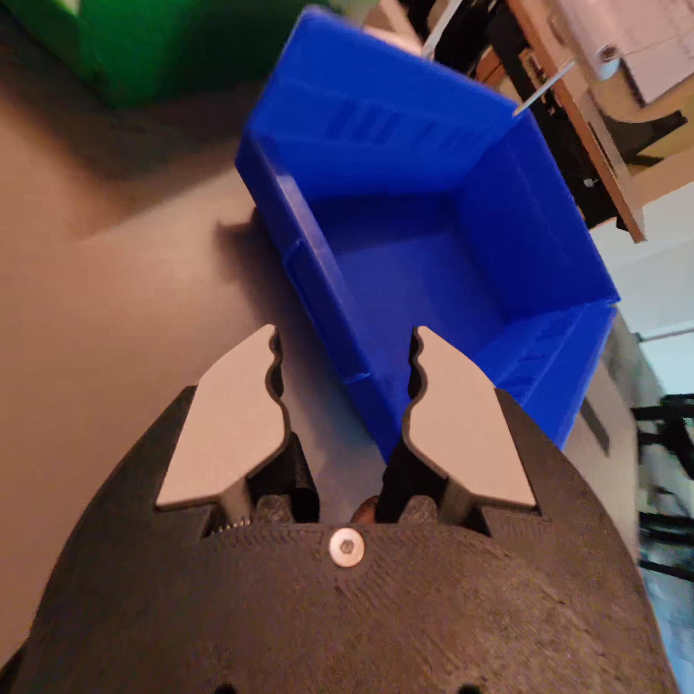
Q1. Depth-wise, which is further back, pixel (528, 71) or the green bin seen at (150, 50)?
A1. pixel (528, 71)

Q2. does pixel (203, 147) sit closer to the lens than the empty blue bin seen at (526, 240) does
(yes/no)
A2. yes

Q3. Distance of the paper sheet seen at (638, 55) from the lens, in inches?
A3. approx. 10.3 inches

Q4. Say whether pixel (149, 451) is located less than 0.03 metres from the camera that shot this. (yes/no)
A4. no

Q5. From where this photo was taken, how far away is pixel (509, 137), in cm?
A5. approx. 29.8 centimetres

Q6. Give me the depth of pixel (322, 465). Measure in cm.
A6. approx. 17.6 centimetres

